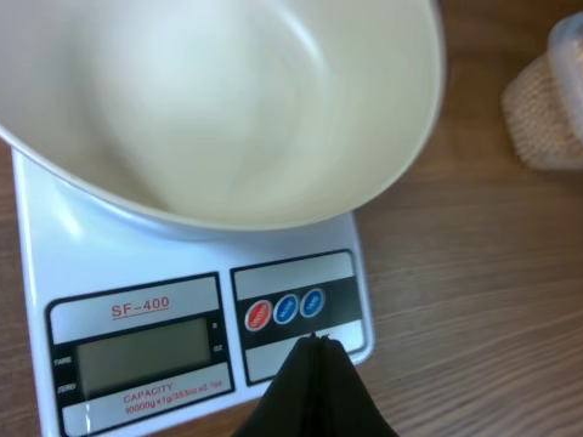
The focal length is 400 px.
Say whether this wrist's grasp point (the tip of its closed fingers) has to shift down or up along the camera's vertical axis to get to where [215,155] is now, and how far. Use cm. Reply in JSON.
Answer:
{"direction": "up", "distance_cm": 6.2}

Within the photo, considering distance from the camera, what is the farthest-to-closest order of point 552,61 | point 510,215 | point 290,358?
point 510,215, point 552,61, point 290,358

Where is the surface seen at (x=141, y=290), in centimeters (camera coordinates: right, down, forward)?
(-6.3, 3.1, 17.2)

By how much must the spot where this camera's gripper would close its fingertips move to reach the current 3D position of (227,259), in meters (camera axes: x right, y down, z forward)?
(-0.036, -0.015, 0.092)

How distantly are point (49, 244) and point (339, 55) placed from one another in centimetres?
15.6

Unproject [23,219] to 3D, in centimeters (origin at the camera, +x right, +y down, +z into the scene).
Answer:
(-10.6, 0.0, 16.5)

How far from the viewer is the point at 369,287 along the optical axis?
23.5cm

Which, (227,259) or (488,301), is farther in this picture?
(488,301)

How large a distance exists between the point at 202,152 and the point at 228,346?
8.9 cm

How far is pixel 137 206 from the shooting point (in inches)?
4.09

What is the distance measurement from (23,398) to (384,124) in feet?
0.611

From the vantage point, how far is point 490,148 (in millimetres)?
304

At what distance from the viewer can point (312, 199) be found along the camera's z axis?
16.5cm

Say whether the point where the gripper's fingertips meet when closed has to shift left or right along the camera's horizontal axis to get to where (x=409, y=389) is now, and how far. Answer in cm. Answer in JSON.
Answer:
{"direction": "right", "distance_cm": 6.3}

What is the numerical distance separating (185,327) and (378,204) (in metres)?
0.140

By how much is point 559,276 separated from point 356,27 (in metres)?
0.255

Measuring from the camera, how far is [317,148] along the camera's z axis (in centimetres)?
18.9

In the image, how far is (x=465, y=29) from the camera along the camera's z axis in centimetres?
32.9

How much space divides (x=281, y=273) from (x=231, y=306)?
29 mm

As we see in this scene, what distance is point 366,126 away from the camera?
175mm

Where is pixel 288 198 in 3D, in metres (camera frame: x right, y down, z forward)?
(-0.001, -0.009, 0.174)

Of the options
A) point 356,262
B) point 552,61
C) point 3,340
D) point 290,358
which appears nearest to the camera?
point 290,358

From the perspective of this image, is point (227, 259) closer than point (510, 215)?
Yes

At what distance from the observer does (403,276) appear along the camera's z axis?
0.246 m

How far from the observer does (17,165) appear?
169mm

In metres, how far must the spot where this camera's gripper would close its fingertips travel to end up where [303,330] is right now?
0.104

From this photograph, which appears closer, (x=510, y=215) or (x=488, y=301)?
(x=488, y=301)
